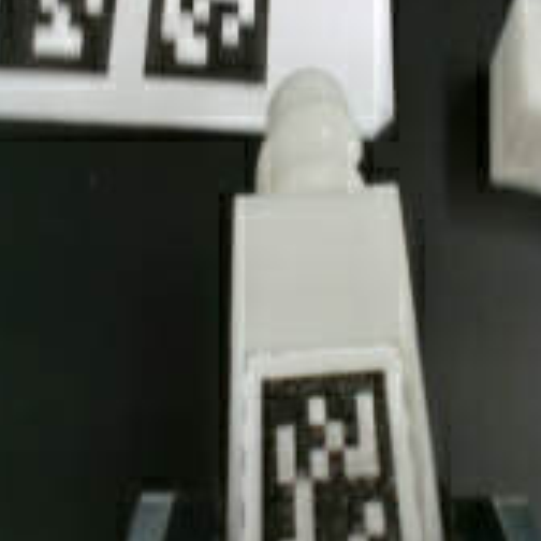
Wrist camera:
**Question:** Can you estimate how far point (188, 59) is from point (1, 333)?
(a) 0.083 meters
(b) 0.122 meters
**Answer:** (a)

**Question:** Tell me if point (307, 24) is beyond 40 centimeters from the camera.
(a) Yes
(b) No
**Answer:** (b)

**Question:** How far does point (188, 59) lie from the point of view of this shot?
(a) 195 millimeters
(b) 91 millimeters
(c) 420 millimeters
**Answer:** (a)

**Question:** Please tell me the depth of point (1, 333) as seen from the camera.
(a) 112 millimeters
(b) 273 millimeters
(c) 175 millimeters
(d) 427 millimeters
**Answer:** (c)

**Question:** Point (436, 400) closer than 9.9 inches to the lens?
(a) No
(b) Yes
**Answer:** (b)

